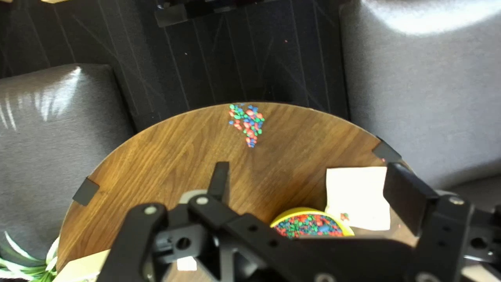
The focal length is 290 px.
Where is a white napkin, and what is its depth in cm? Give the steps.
Pixel: (354, 183)
Edge pixels: (356, 167), (358, 227)
Size in pixels = sqrt((358 - 356)**2 + (227 - 167)**2) = 60 px
Physical size ~ 11.4 cm
Depth = focal length * physical size / size in pixels = 290 * 11.4 / 60 = 55.1 cm
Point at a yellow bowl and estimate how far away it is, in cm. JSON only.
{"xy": [296, 212], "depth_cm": 47.2}
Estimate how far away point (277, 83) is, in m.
1.429
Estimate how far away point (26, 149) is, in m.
1.158
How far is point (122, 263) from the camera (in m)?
0.082
